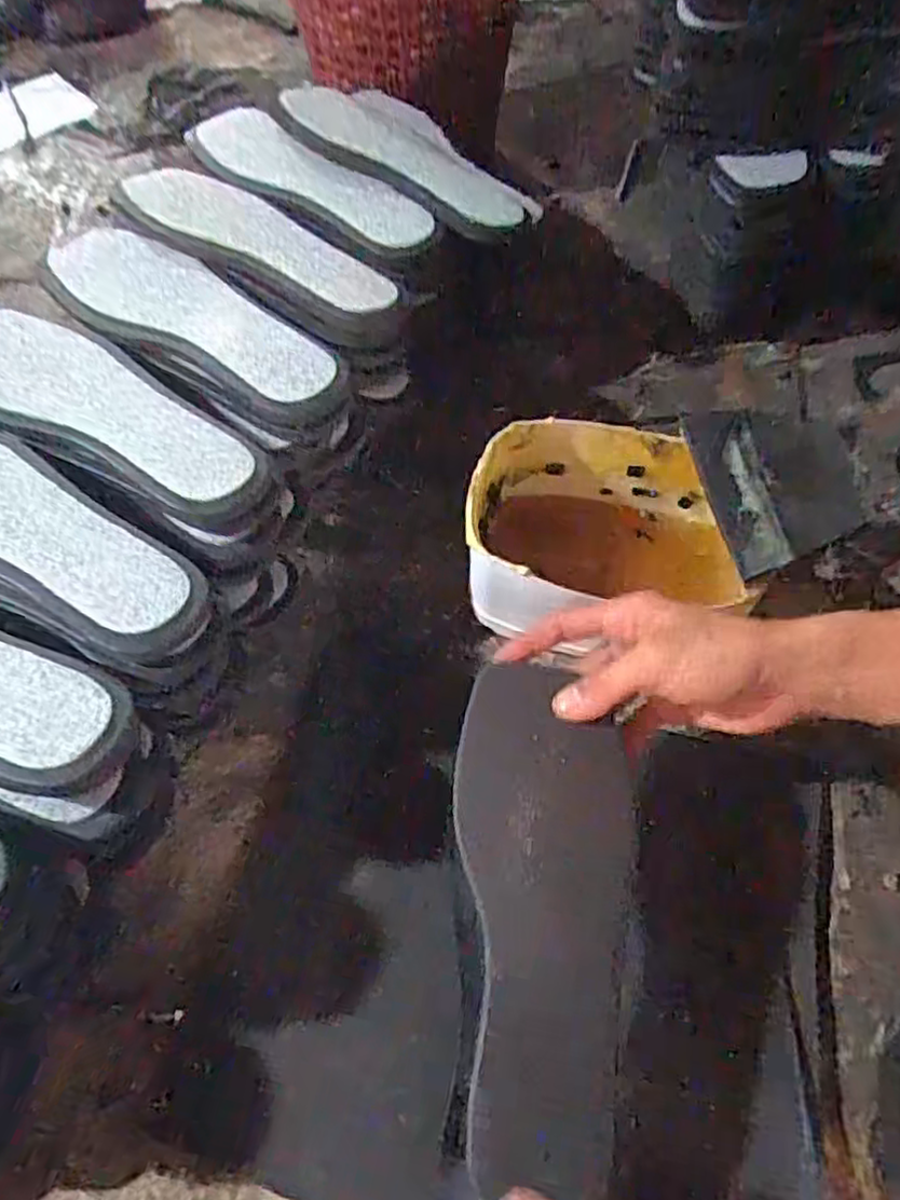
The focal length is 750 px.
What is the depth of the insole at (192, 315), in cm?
52.2
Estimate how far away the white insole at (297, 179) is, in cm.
59.6
